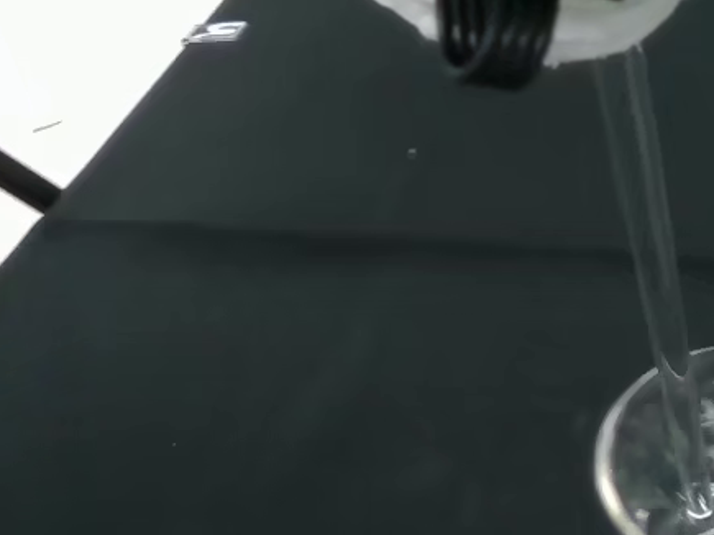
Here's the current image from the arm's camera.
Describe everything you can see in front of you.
I see a dark, nearly black surface with a crease running across it, and a bright white area beyond its edge at the upper left. A clear container with a round rim sits at the lower right, with a transparent rod-like piece reaching down into it. At the top, a white part and a black ribbed part are partly in view.
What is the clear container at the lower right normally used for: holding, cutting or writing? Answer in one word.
Holding
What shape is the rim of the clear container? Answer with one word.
Round
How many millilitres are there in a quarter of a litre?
There are 250 millilitres in a quarter of a litre.
Relative to the camera, is the spot at pixel <51, 105> farther off than the rod @ <650, 255>?
Yes.
